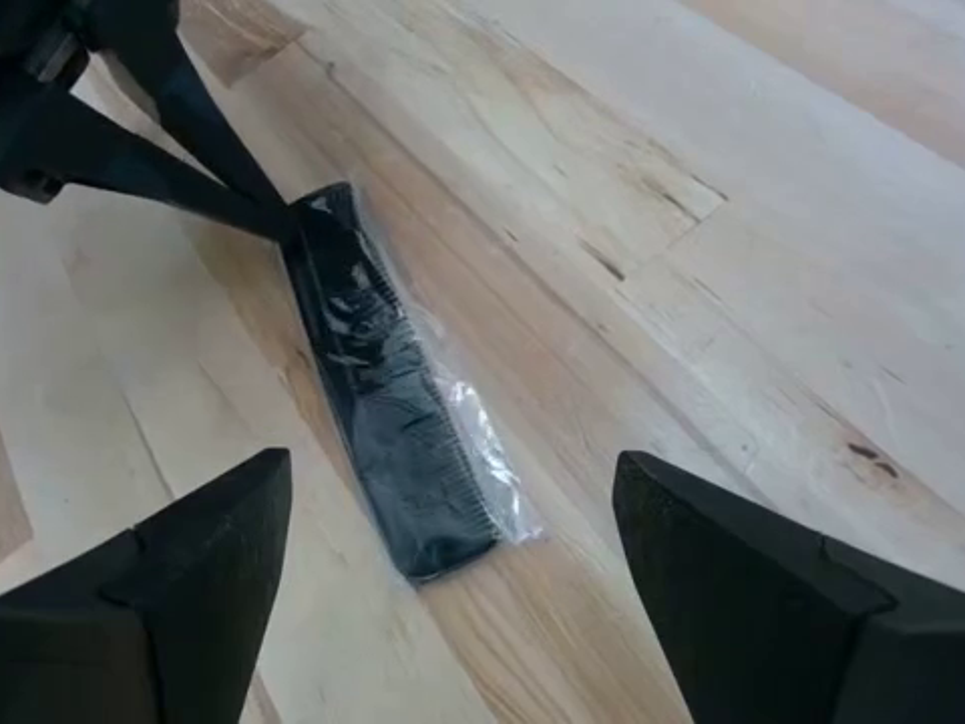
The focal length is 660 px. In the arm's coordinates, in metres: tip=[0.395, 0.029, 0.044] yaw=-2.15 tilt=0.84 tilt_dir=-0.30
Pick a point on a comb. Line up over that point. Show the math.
Comb: pixel (389, 419)
Going straight down, the gripper lands at: (505, 540)
Gap right in the image ≈ -0.029 m
Gap up in the image ≈ 0.033 m
Image right, in the arm's axes = (cos(yaw), sin(yaw)) = (cos(-2.15), sin(-2.15)) = (-0.547, -0.837)
Image up, in the arm's axes = (-sin(yaw), cos(yaw)) = (0.837, -0.547)
Move = gap right × image right + gap up × image up = -0.029 × (-0.547, -0.837) + 0.033 × (0.837, -0.547) = (0.043, 0.006) m
New position = tip + move = (0.395, 0.029) + (0.043, 0.006) = (0.438, 0.035) m
Distance to move = √(0.043² + 0.006²) = 0.043 m
Lined up to begin with (within 0.02 m)? 0.043 ≥ 0.02, so no
